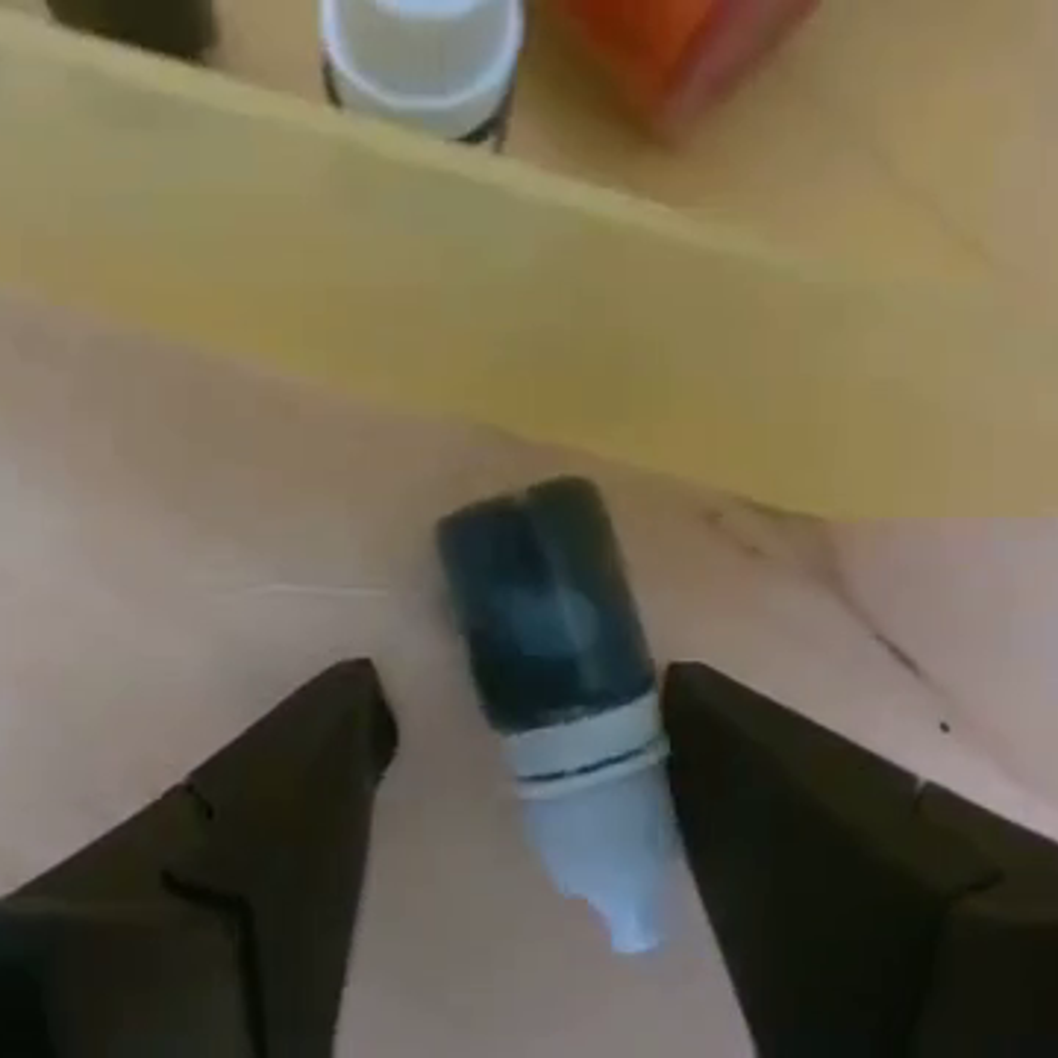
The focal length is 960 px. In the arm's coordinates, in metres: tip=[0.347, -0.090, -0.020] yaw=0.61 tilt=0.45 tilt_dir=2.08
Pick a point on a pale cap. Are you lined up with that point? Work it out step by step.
Pale cap: pixel (598, 794)
Spot straight below the gripper: (518, 697)
Offset right in the image ≈ 0.006 m
Offset up in the image ≈ -0.008 m
Image right, in the arm's axes = (cos(yaw), sin(yaw)) = (cos(0.61), sin(0.61)) = (0.820, 0.573)
Image up, in the arm's axes = (-sin(yaw), cos(yaw)) = (-0.573, 0.820)
Move = offset right · image right + offset up · image up = 0.006 · (0.820, 0.573) + (-0.008) · (-0.573, 0.820) = (0.010, -0.003) m
New position = tip + move = (0.347, -0.090) + (0.010, -0.003) = (0.357, -0.093) m
Distance to move = √(0.010² + (-0.003)²) = 0.010 m
Lined up (within 0.02 m)? 0.010 < 0.02, so yes
